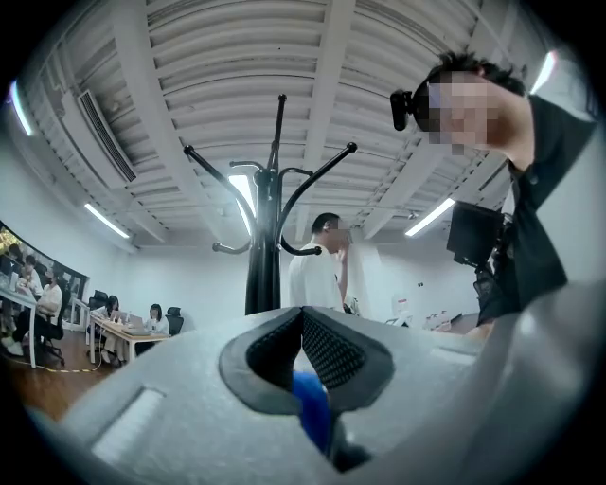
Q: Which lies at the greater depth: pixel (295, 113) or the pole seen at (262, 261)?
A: Pixel (295, 113), it's more distant.
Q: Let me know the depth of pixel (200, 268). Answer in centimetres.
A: 266.7 cm.
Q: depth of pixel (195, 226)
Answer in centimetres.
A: About 289.7 cm from the camera.
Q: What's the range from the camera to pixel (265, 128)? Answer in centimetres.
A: About 136.5 cm from the camera.
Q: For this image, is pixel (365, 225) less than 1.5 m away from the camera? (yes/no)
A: no
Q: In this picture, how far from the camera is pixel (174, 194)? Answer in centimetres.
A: Depth: 196.7 cm.
